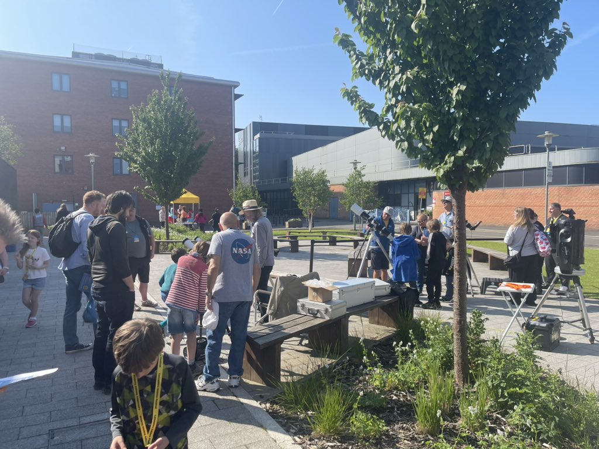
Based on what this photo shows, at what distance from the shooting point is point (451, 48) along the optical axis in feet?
11.7

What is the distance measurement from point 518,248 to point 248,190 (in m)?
29.1

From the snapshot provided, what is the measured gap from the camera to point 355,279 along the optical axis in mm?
5949

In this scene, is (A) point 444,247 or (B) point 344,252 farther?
(B) point 344,252

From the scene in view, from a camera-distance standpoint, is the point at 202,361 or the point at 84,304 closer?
the point at 202,361

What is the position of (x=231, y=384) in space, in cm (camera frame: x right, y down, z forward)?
(-69, 164, 432)

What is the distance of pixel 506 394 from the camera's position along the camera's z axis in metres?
3.51

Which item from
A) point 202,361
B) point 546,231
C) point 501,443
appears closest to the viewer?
point 501,443

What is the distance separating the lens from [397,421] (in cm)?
365

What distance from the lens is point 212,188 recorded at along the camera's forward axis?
139 feet

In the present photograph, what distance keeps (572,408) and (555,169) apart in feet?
108

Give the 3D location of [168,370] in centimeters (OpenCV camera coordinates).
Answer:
(-67, 74, 216)

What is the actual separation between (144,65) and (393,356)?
47.3 metres

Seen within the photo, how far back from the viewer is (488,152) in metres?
3.64

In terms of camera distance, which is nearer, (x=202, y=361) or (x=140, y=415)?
(x=140, y=415)

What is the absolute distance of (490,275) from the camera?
37.2 feet

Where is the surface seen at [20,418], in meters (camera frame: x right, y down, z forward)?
(-2.46, 1.71, 3.72)

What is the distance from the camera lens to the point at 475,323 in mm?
4574

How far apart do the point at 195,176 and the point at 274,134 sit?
2849 cm

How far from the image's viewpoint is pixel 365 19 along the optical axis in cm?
398

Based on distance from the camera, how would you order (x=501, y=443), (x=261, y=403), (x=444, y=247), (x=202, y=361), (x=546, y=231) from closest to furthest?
1. (x=501, y=443)
2. (x=261, y=403)
3. (x=202, y=361)
4. (x=444, y=247)
5. (x=546, y=231)

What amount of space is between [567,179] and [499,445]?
3275 centimetres

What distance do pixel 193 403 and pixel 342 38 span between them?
3754mm
